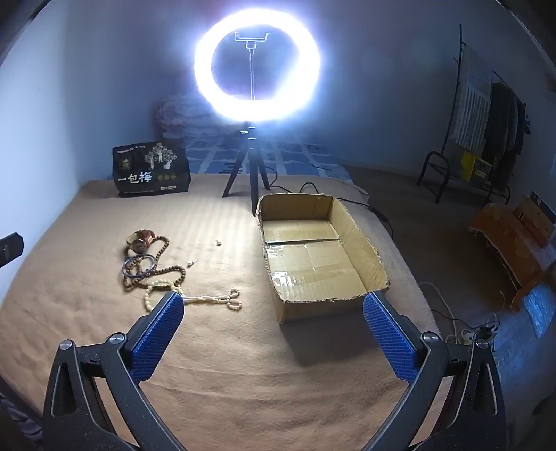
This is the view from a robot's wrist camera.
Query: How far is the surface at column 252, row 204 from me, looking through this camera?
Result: about 19.5 inches
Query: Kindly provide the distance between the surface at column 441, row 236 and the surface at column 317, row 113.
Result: about 50.0 inches
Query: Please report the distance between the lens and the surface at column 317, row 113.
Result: about 58.1 inches
